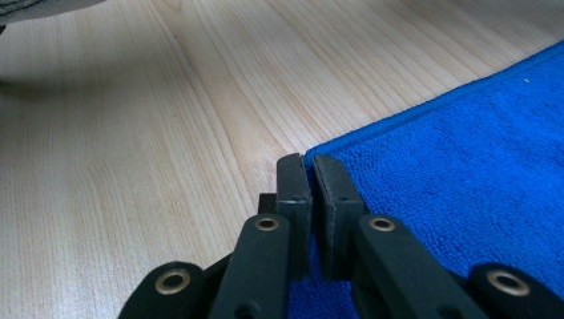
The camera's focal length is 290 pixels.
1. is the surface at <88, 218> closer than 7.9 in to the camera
yes
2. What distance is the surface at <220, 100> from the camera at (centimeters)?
approximately 15.6 cm
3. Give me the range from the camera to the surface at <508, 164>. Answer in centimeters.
approximately 12.2 cm
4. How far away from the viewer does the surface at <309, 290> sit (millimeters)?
approximately 85 mm
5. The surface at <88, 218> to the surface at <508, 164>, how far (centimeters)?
approximately 18.3 cm
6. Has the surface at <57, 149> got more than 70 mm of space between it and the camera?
yes
